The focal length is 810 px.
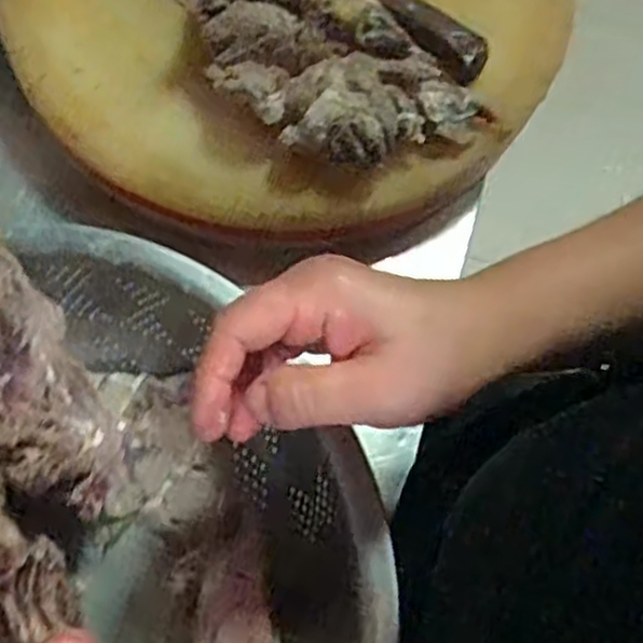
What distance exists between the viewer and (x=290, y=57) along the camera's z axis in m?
0.481

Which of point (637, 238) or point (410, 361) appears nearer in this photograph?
point (410, 361)

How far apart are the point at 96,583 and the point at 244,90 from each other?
305 mm

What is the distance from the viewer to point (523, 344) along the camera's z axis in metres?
0.343

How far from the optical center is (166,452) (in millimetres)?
510

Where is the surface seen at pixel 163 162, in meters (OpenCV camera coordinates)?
(-0.098, -0.099, 0.494)

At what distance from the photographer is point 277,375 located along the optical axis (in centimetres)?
33.1

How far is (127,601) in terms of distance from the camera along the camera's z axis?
1.605ft

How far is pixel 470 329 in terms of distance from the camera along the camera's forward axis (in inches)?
13.22

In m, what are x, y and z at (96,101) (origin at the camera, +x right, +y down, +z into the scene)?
(-0.147, -0.143, 0.510)

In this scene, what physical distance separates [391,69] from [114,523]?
31.9 centimetres

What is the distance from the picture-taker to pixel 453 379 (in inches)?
12.98

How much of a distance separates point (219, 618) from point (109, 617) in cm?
7.6

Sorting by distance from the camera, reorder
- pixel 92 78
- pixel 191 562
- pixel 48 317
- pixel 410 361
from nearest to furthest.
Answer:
pixel 410 361, pixel 48 317, pixel 191 562, pixel 92 78

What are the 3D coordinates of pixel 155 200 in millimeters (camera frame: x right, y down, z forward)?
(-107, -78, 513)

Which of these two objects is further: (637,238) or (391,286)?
(637,238)

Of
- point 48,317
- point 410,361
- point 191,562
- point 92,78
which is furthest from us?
point 92,78

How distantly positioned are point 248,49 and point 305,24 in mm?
38

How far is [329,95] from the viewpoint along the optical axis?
0.466 meters

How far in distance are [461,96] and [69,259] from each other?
26.4 centimetres

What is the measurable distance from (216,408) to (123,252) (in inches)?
5.92

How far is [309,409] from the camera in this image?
328 mm

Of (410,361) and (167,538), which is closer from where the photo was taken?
(410,361)
